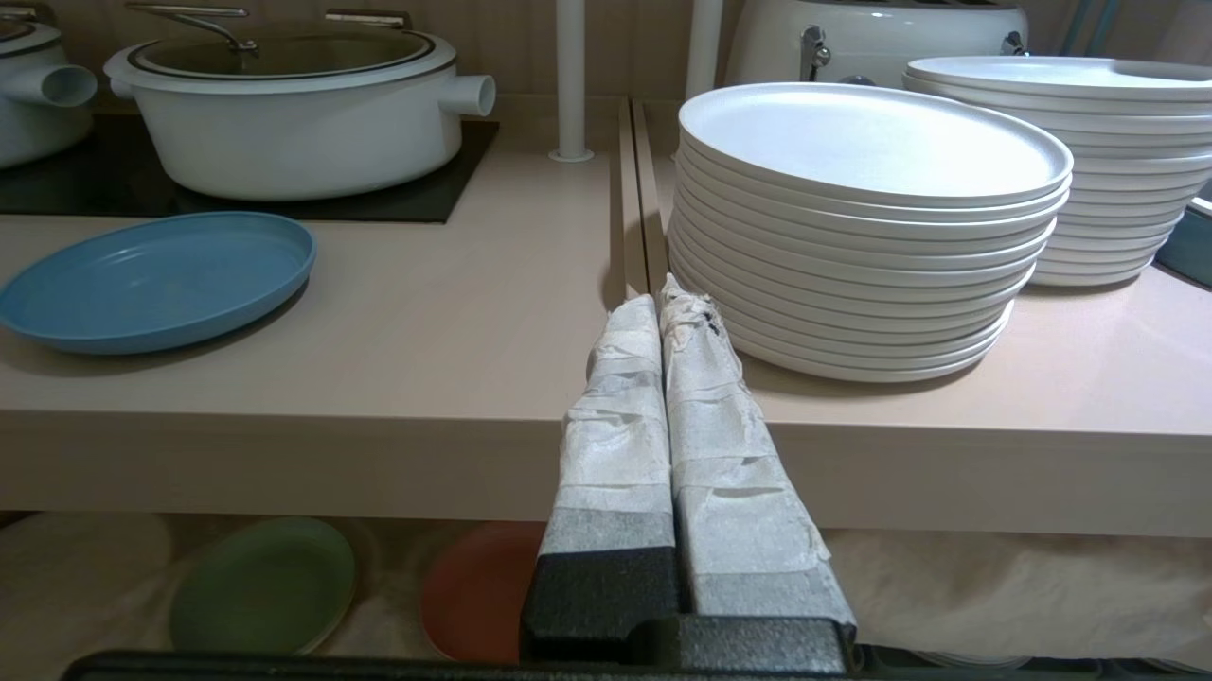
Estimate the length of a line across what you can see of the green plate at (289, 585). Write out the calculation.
Physical span ≈ 19.4 cm
Edges: (182, 585), (354, 585)
Span in the image = 354 - 182 = 172 px
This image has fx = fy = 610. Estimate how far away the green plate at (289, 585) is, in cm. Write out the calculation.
Depth = focal length * physical span / span in the image = 610 * 19.4 / 172 = 68.8 cm
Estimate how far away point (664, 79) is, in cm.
85.5
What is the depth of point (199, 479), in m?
0.355
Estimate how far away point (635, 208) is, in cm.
50.2
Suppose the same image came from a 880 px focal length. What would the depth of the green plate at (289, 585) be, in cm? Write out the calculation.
Depth = focal length * physical span / span in the image = 880 * 19.4 / 172 = 99.3 cm
